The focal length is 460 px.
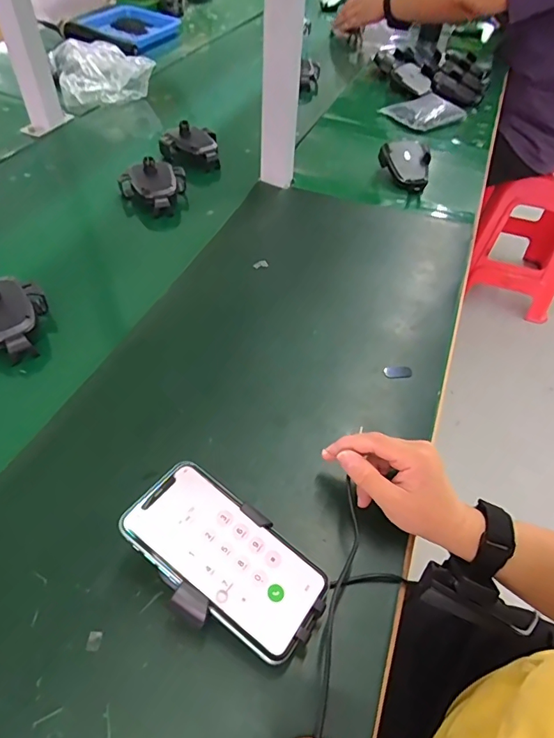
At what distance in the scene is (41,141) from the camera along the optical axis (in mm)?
808

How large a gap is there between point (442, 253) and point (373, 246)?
10.0 cm

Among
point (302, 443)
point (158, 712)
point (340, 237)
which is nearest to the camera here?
point (158, 712)

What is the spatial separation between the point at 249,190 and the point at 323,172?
17.3cm

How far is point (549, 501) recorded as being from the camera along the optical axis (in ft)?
3.96

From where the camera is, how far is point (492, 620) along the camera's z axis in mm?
354

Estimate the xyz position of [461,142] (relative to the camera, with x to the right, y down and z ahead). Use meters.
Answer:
(0.336, -0.408, 0.868)

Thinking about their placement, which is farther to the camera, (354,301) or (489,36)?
(489,36)

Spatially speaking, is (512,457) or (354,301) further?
(512,457)

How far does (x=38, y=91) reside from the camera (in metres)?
0.78

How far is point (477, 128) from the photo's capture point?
90.7 centimetres

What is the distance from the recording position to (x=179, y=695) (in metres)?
0.30

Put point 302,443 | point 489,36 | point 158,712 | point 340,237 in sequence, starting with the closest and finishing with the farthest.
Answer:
point 158,712 → point 302,443 → point 340,237 → point 489,36

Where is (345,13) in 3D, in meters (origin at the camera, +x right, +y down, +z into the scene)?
(0.169, -0.859, 1.197)

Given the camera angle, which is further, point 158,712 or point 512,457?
point 512,457

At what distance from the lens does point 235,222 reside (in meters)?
0.66

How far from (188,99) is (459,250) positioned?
104.3cm

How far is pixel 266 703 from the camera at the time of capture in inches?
11.96

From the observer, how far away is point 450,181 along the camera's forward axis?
0.81 metres

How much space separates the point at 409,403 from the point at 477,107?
2.572 ft

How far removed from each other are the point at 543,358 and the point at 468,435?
41.9 cm

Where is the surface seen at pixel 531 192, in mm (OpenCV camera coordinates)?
(746, -509, 1377)

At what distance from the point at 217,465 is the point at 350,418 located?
14.0 cm
